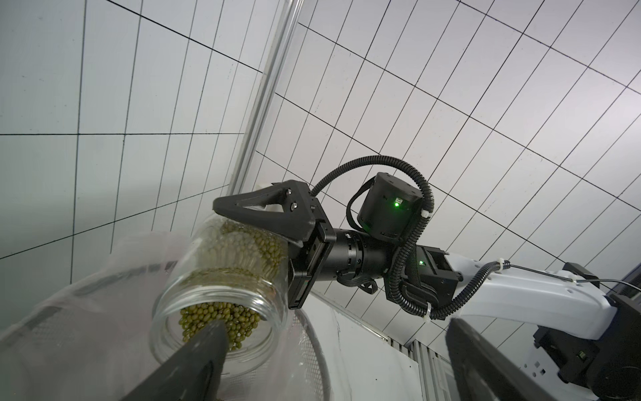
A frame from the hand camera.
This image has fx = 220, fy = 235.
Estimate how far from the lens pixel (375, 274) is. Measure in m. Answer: 0.263
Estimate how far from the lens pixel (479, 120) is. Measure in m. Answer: 0.509
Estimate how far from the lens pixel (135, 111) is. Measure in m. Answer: 0.352
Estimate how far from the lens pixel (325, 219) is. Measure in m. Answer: 0.215
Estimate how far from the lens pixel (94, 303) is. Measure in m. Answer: 0.178
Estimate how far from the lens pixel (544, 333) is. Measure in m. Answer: 0.326
